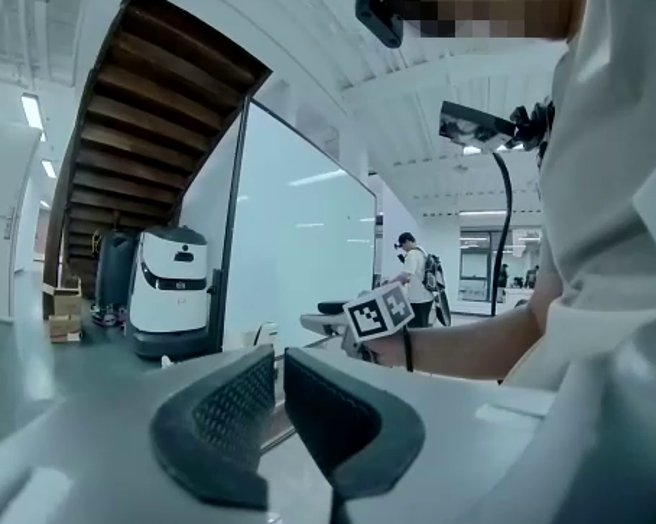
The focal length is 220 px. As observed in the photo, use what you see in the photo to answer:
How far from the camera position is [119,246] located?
5.292 feet

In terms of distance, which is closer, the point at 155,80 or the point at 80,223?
the point at 155,80

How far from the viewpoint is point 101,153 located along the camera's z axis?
3.883 feet

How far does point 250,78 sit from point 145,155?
1204 millimetres

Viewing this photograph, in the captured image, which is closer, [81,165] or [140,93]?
[140,93]

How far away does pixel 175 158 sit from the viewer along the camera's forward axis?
167.2 cm

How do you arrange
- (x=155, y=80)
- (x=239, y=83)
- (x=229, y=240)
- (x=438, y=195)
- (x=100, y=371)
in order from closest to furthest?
(x=229, y=240)
(x=100, y=371)
(x=155, y=80)
(x=239, y=83)
(x=438, y=195)

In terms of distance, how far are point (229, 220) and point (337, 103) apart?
1.83 m

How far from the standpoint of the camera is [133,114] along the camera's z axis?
1089mm

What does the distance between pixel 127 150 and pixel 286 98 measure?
4.953 feet

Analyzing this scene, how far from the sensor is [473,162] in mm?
2844

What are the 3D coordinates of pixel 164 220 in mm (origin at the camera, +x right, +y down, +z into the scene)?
(-2084, -522, 2253)

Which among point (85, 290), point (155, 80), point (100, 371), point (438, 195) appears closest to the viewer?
point (100, 371)

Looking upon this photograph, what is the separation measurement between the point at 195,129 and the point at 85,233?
6.216ft

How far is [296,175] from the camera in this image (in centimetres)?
79.6

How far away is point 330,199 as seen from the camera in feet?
3.36

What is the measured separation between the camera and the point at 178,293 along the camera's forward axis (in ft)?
4.71

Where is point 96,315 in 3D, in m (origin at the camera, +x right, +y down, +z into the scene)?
(-2.363, 0.643, 1.467)

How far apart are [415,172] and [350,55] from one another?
7.468 ft

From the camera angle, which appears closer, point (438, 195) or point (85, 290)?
point (85, 290)

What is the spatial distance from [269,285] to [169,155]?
1961 mm

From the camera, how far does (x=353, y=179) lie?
4.120 feet

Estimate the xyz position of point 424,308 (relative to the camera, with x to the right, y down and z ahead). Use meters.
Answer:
(1.136, 0.545, 2.562)
